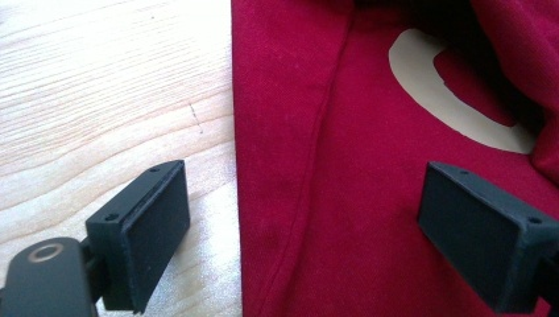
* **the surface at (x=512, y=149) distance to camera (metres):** 0.116
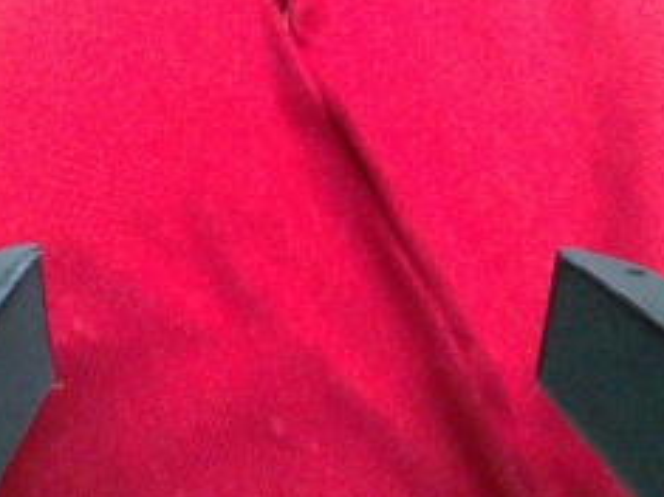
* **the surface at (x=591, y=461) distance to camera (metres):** 0.106
